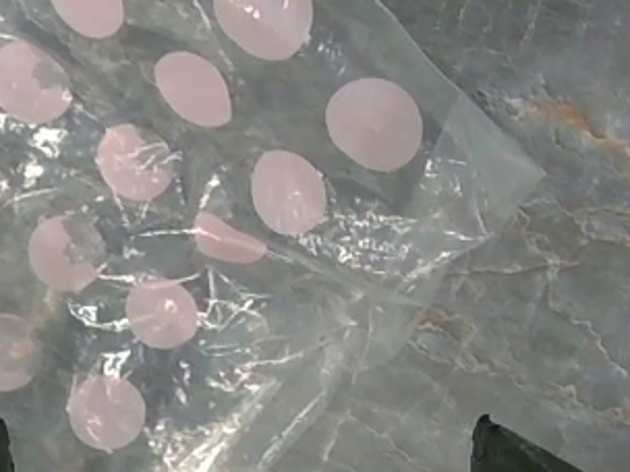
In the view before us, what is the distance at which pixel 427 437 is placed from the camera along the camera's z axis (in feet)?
1.04

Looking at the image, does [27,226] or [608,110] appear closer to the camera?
[27,226]

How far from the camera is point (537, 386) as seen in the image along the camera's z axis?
32.1 centimetres

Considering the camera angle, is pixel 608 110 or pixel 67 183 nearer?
pixel 67 183

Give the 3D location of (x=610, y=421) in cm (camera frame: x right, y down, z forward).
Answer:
(11.9, 7.5, 33.1)

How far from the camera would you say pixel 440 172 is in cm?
29.5

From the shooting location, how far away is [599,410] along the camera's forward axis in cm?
32.9

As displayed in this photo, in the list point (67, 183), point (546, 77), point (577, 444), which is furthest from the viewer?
point (577, 444)

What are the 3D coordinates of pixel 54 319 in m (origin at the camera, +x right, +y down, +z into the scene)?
(-0.093, 0.030, 0.282)

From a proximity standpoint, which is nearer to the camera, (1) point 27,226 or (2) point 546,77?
(1) point 27,226

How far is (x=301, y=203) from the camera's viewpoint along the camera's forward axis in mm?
289

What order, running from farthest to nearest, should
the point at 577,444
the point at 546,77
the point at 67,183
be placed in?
the point at 577,444 → the point at 546,77 → the point at 67,183

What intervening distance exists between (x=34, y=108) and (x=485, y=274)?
17.0 centimetres

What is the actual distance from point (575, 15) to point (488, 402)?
14.3 centimetres

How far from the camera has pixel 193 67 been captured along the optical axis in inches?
10.74

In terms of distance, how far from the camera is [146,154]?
0.28 meters

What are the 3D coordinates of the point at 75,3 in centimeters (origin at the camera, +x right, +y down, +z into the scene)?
(-7.6, -7.4, 26.2)

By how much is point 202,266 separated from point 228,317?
0.02 m

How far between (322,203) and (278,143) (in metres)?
0.03

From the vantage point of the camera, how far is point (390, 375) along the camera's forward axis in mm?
309

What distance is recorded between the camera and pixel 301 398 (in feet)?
1.00

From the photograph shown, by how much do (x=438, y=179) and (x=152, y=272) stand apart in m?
0.11

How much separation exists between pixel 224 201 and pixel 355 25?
72mm
